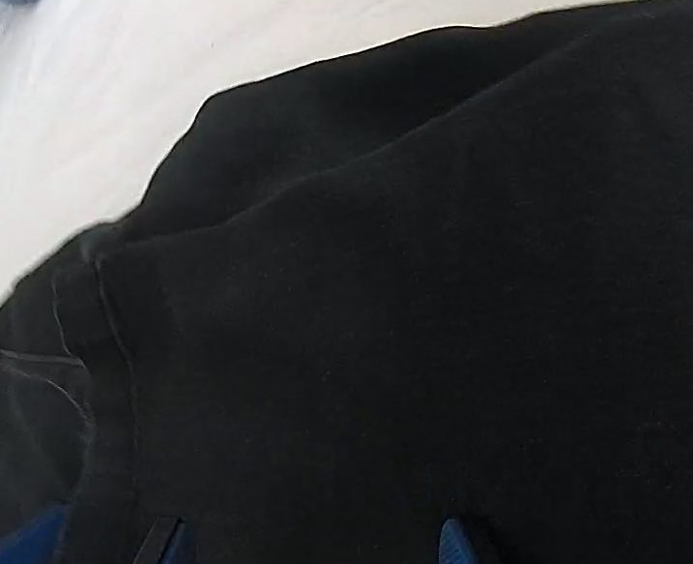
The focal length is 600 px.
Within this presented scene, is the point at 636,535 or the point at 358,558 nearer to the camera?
the point at 636,535

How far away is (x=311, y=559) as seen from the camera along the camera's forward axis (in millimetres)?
131

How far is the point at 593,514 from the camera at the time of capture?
0.321 feet

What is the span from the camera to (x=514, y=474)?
0.110 metres

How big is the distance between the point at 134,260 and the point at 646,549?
0.170 m

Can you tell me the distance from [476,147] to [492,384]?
2.16 inches

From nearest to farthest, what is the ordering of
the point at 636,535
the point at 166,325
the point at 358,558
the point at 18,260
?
the point at 636,535 → the point at 358,558 → the point at 166,325 → the point at 18,260

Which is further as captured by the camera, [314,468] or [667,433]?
[314,468]

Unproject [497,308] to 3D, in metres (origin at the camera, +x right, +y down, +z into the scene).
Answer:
(0.031, 0.005, 0.123)

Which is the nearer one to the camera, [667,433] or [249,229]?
[667,433]

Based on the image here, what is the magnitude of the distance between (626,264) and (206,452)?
0.118 meters

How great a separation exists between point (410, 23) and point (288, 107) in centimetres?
5.1

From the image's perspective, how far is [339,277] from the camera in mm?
149

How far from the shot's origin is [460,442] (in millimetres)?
120

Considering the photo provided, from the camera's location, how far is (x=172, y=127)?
293 millimetres

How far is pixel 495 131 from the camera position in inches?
5.29

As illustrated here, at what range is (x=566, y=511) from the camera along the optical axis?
0.101m

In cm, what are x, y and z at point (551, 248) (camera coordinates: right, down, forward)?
(4.2, -0.8, 11.9)

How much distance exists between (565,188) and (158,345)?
0.414 feet

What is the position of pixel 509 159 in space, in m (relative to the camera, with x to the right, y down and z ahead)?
(0.036, -0.028, 0.130)

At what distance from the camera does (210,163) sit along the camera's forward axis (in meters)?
0.213

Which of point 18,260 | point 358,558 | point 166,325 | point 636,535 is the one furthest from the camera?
point 18,260

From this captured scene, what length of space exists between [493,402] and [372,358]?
32 millimetres
